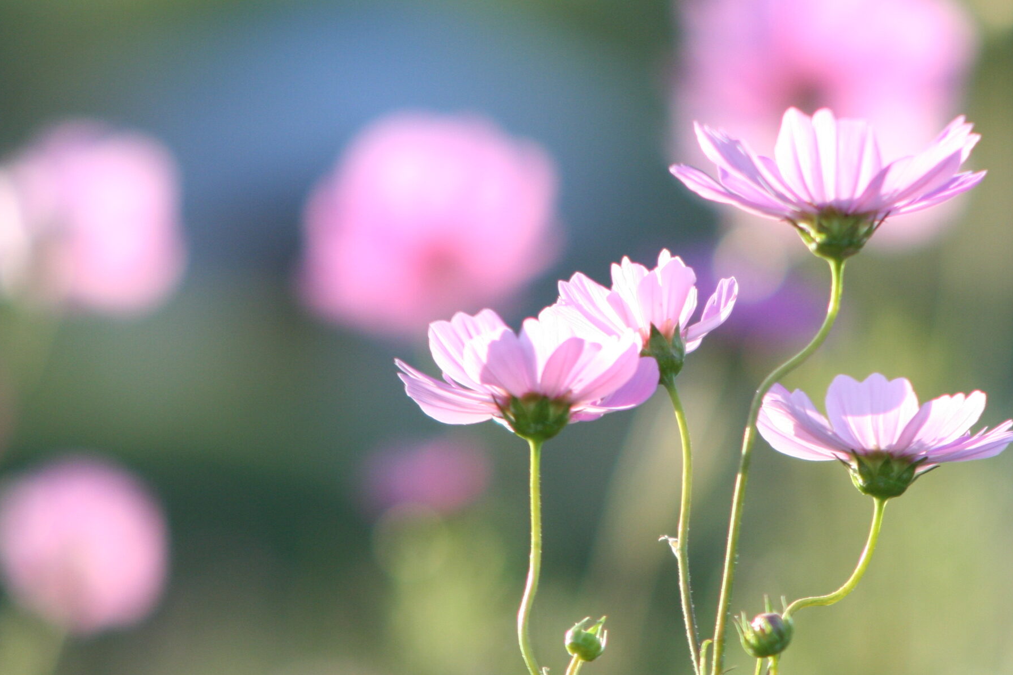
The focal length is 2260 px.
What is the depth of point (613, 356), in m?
0.475
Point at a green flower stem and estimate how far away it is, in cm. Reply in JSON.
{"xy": [745, 477], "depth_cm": 45.6}
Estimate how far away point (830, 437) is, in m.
0.488
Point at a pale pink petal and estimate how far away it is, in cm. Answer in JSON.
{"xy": [869, 410], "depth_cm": 49.2}
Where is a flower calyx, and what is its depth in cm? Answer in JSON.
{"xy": [885, 472], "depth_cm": 49.2}
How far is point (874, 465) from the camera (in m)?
0.493
